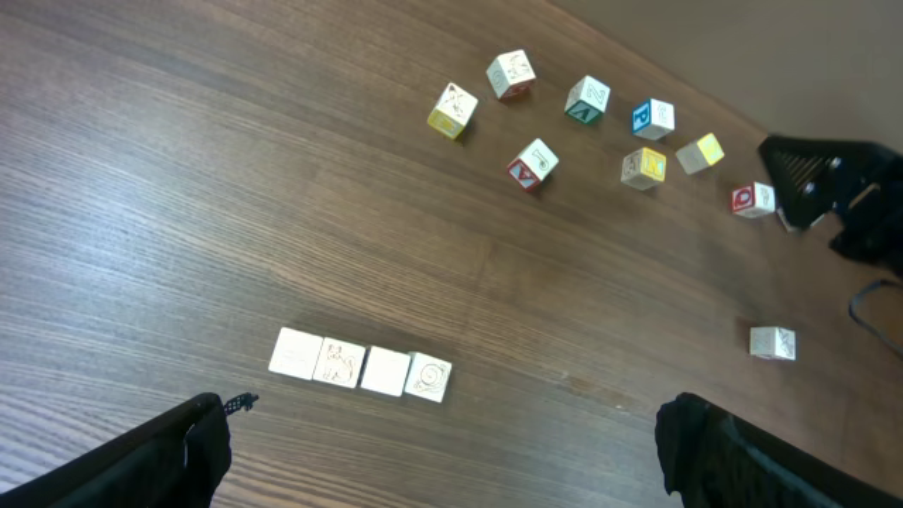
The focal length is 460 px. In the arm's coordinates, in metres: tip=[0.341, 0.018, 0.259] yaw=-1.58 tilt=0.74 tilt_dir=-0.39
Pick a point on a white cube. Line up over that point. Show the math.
White cube: at (431, 369)
Going straight down, the gripper lands at: (338, 373)
Error right in the image ~ 0.067 m
Error up in the image ~ 0.003 m
Image right, in the arm's axes = (cos(yaw), sin(yaw)) = (cos(-1.58), sin(-1.58)) = (-0.009, -1.000)
Image up, in the arm's axes = (-sin(yaw), cos(yaw)) = (1.000, -0.009)
Move = error right * image right + error up * image up = 0.067 * (-0.009, -1.000) + 0.003 * (1.000, -0.009) = (0.002, -0.067) m
Goal = tip + move = (0.341, 0.018) + (0.002, -0.067) = (0.343, -0.049) m
Distance to move = sqrt(0.002**2 + (-0.067)**2) = 0.067 m
Lined up to begin with (within 0.02 m)? 0.067 >= 0.02, so no
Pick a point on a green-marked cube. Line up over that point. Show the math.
Green-marked cube: at (587, 98)
Going straight down, the gripper lands at: (338, 373)
Error right in the image ~ 0.220 m
Error up in the image ~ 0.258 m
Image right, in the arm's axes = (cos(yaw), sin(yaw)) = (cos(-1.58), sin(-1.58)) = (-0.009, -1.000)
Image up, in the arm's axes = (-sin(yaw), cos(yaw)) = (1.000, -0.009)
Move = error right * image right + error up * image up = 0.220 * (-0.009, -1.000) + 0.258 * (1.000, -0.009) = (0.256, -0.222) m
Goal = tip + move = (0.341, 0.018) + (0.256, -0.222) = (0.597, -0.204) m
Distance to move = sqrt(0.256**2 + (-0.222)**2) = 0.339 m
Lined up to begin with (within 0.02 m)? 0.339 >= 0.02, so no
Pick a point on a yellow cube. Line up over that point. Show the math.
Yellow cube: at (644, 162)
Going straight down, the gripper lands at: (338, 373)
Error right in the image ~ 0.282 m
Error up in the image ~ 0.201 m
Image right, in the arm's axes = (cos(yaw), sin(yaw)) = (cos(-1.58), sin(-1.58)) = (-0.009, -1.000)
Image up, in the arm's axes = (-sin(yaw), cos(yaw)) = (1.000, -0.009)
Move = error right * image right + error up * image up = 0.282 * (-0.009, -1.000) + 0.201 * (1.000, -0.009) = (0.198, -0.284) m
Goal = tip + move = (0.341, 0.018) + (0.198, -0.284) = (0.539, -0.266) m
Distance to move = sqrt(0.198**2 + (-0.284)**2) = 0.346 m
Lined up to begin with (within 0.02 m)? 0.346 >= 0.02, so no
